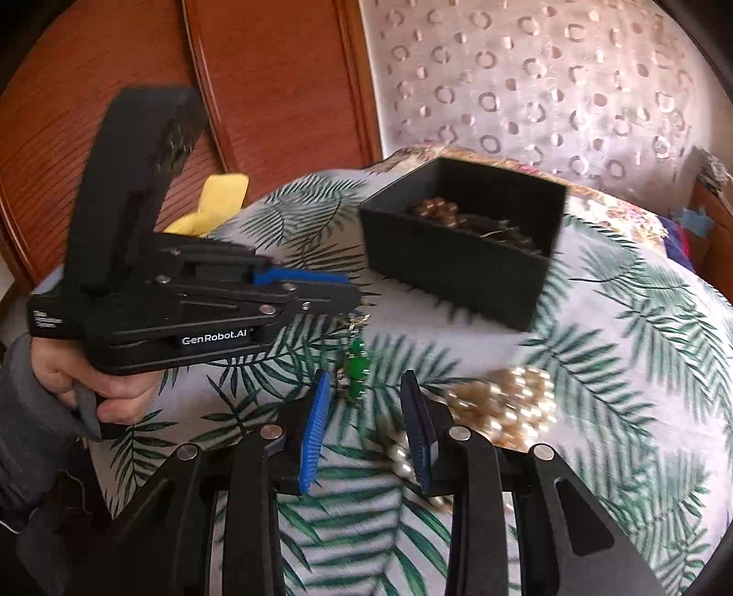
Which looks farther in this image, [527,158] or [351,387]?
[527,158]

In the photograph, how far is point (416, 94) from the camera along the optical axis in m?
1.617

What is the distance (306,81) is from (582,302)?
3.727 feet

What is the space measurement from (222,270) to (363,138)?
131.2 cm

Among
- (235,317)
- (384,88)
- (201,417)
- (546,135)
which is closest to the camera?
(235,317)

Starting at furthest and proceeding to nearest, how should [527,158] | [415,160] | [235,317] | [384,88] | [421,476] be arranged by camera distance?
[384,88]
[527,158]
[415,160]
[235,317]
[421,476]

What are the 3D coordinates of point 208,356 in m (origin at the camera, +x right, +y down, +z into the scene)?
(-0.059, 0.018, 0.094)

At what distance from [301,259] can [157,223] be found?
0.700 meters

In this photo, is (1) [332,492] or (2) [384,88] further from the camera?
(2) [384,88]

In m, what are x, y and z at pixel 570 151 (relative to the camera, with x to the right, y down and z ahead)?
(1.343, -1.031, 1.264)

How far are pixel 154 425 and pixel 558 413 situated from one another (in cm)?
25.1

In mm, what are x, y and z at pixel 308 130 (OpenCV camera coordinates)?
(-221, -694, 922)

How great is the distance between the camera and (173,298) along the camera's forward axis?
9.3cm

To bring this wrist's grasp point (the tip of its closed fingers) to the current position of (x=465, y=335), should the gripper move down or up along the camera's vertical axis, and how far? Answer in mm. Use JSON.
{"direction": "up", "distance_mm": 21}

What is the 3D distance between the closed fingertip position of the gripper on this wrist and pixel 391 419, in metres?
0.023

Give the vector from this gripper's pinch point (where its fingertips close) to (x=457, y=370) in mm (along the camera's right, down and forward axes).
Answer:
(50, -3, 18)

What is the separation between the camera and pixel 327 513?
4.09 inches

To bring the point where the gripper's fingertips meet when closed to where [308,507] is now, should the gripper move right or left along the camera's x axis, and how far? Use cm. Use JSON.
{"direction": "left", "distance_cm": 2.8}

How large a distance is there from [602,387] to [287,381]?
0.189 m

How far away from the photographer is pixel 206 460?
0.067 metres

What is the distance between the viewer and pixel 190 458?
0.201 ft

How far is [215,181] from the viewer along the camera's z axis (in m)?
0.491

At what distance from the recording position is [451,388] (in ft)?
0.449

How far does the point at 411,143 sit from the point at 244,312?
2.308 m

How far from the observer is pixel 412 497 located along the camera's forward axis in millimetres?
105

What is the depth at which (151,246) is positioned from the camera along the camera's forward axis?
11.0 centimetres
